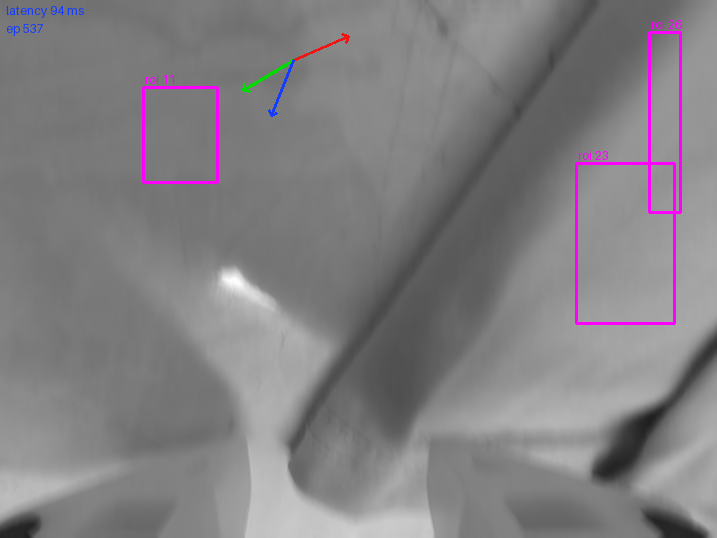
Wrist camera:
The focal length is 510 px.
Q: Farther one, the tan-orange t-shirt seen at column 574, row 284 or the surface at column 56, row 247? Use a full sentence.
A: For the tan-orange t-shirt seen at column 574, row 284 versus the surface at column 56, row 247, the deeper object is the tan-orange t-shirt seen at column 574, row 284.
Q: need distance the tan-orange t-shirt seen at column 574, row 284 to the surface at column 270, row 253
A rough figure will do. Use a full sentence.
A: The surface at column 270, row 253 lies at a distance from the tan-orange t-shirt seen at column 574, row 284 of about 60 mm.
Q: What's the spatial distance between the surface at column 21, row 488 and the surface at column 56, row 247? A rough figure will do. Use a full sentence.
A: A string stretched from the surface at column 21, row 488 to the surface at column 56, row 247 would measure 49 mm.
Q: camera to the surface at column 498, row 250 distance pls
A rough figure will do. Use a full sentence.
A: The distance from the camera to the surface at column 498, row 250 is 88 mm.
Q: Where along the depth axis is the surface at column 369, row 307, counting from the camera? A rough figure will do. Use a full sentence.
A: Looking through the camera, the surface at column 369, row 307 is about 92 mm away.
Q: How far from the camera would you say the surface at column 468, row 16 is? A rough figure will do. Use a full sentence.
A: In this image, the depth of the surface at column 468, row 16 is roughly 71 mm.
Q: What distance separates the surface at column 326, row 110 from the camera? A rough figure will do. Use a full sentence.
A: The surface at column 326, row 110 appears at a camera distance of 71 mm.
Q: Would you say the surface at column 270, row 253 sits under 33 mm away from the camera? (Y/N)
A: N
